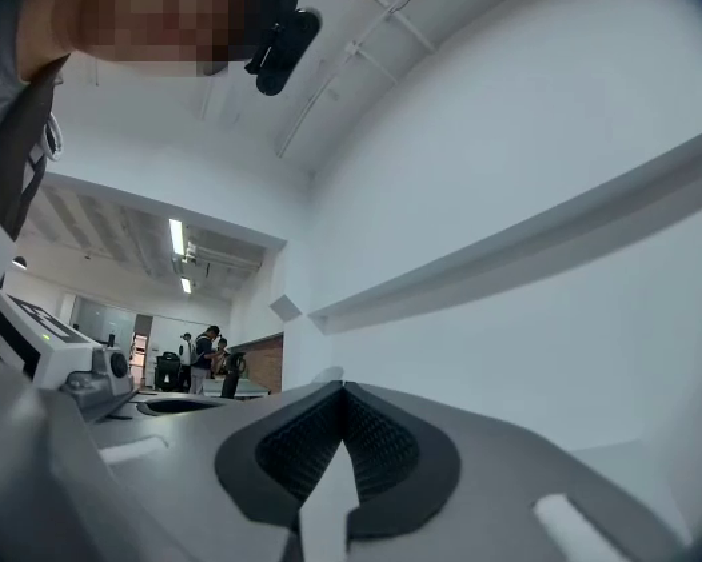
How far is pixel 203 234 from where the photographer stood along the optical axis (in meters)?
3.453

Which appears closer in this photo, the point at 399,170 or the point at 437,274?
the point at 437,274

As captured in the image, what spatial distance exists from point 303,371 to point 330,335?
1.140ft

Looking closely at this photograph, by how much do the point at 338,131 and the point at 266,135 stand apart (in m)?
0.872

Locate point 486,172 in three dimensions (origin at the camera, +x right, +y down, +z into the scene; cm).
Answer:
(51.0, -41.2, 62.6)

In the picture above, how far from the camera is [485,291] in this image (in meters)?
0.716

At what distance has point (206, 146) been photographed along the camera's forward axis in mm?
1504

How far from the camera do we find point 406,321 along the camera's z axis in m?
1.011

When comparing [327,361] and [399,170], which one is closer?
[399,170]

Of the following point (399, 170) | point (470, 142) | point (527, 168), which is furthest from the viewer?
point (399, 170)

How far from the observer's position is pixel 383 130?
1.252 meters

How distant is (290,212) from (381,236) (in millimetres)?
1240

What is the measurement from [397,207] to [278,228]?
3.966 feet

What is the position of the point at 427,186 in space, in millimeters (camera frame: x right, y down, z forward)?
(355, -442, 855)

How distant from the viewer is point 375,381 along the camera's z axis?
1.087 m

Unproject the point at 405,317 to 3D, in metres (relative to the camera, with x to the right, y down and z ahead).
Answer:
(0.283, 0.189, 1.025)

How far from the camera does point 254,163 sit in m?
1.798

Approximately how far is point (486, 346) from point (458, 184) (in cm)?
65.2

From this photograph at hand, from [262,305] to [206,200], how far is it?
205.3cm

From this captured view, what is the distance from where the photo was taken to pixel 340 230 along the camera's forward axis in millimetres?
1419

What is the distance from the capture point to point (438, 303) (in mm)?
883

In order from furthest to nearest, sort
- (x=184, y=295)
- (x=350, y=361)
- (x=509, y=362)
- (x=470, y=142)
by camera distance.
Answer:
(x=184, y=295) → (x=350, y=361) → (x=470, y=142) → (x=509, y=362)

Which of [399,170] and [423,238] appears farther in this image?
[399,170]
